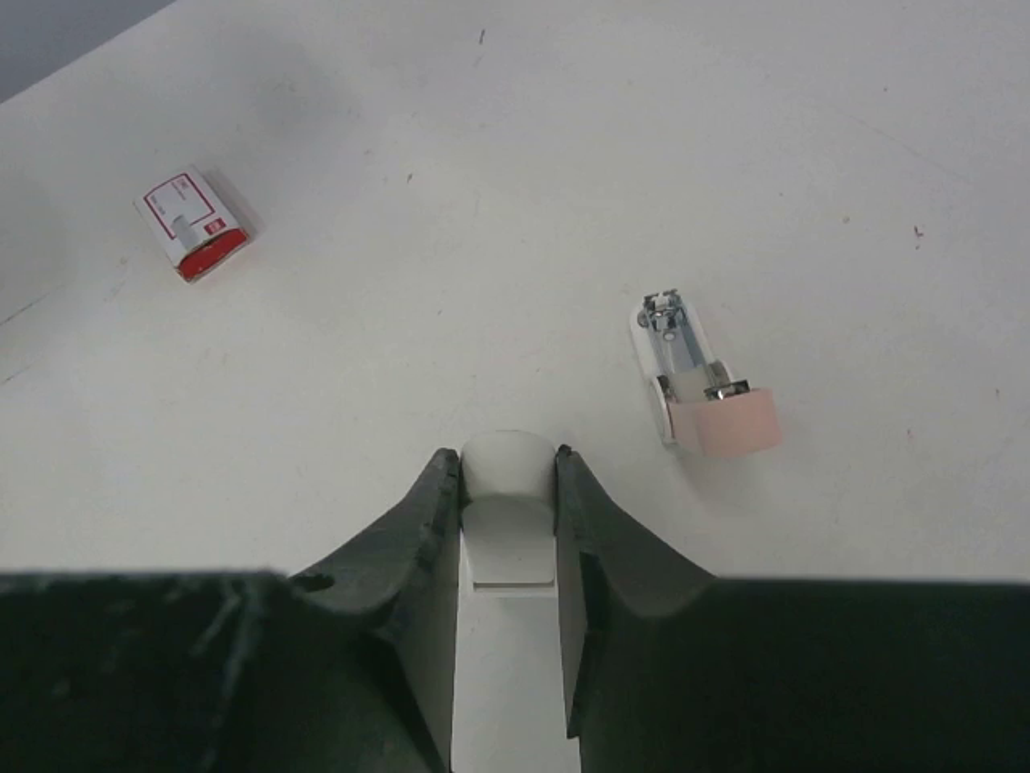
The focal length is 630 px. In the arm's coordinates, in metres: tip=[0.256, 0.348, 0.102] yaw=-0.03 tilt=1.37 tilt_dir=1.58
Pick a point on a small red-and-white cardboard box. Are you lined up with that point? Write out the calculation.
Small red-and-white cardboard box: at (195, 226)
Going straight down, the gripper lands at: (511, 465)
Offset right in the image: about -0.181 m
Offset up in the image: about 0.168 m
Image right, in the arm's axes = (cos(yaw), sin(yaw)) = (cos(-0.03), sin(-0.03)) = (1.000, -0.030)
Image up, in the arm's axes = (-sin(yaw), cos(yaw)) = (0.030, 1.000)
Move = offset right * image right + offset up * image up = -0.181 * (1.000, -0.030) + 0.168 * (0.030, 1.000) = (-0.176, 0.173) m
New position = tip + move = (0.256, 0.348) + (-0.176, 0.173) = (0.080, 0.521) m
Length of the move = sqrt((-0.176)^2 + 0.173^2) = 0.247 m
Lined up (within 0.02 m)? 0.247 >= 0.02, so no
